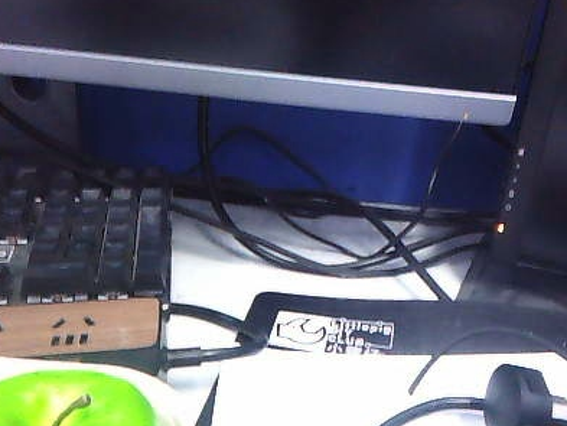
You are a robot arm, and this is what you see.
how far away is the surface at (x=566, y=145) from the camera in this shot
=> about 37.8 centimetres
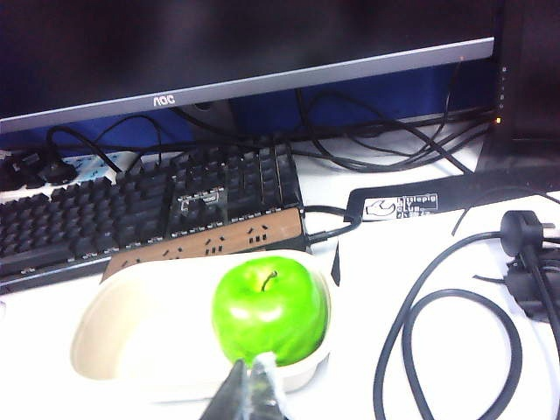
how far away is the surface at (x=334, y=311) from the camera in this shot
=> about 26.1 centimetres
